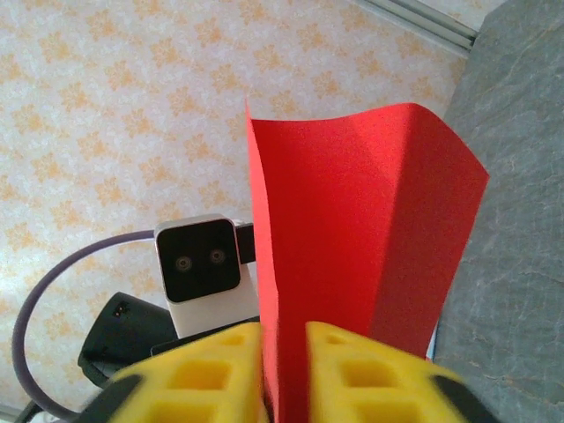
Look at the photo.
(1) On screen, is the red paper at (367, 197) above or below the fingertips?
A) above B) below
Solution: A)
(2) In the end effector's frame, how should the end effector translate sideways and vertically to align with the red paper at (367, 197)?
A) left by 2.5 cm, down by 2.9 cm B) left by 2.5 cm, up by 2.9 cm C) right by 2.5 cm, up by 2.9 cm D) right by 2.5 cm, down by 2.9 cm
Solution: C)
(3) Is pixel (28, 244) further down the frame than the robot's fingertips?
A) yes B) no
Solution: B)
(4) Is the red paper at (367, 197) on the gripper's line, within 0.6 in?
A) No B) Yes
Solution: A)
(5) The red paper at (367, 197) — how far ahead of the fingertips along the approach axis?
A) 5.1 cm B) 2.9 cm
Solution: B)
